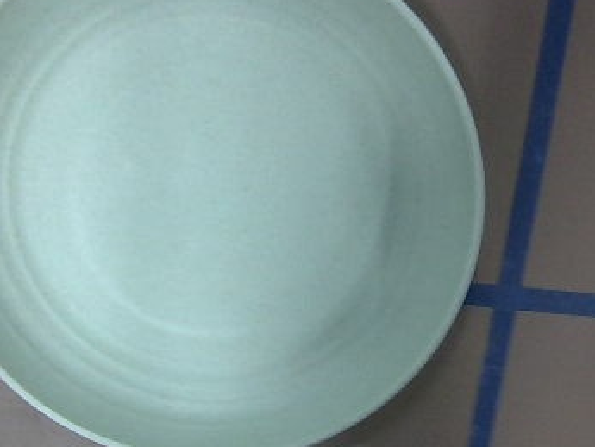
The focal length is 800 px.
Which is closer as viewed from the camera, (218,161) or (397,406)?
(218,161)

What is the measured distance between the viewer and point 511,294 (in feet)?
1.05

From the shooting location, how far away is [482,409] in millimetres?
332

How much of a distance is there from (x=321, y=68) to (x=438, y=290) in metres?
0.09

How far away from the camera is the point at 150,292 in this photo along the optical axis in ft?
1.05

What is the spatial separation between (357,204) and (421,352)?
0.204 feet

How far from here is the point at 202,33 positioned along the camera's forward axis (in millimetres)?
297

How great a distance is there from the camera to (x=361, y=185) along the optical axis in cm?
30.9

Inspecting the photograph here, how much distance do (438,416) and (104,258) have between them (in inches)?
6.00

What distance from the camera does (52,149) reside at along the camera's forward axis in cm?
30.6

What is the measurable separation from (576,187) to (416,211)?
0.07 meters

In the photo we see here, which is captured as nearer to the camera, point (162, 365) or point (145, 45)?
point (145, 45)

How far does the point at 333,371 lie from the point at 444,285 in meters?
0.06

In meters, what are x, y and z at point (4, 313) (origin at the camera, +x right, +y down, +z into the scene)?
(-0.111, 0.034, 0.308)

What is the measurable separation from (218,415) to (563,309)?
0.15 m

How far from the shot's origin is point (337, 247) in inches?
12.37

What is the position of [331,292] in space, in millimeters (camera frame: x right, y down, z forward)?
(14, 28, 318)

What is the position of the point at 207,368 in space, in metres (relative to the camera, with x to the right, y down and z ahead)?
(-0.036, 0.059, 0.324)

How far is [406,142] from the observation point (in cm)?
30.1

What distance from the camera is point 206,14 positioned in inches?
11.63

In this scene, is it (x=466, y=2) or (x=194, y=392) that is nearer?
(x=466, y=2)
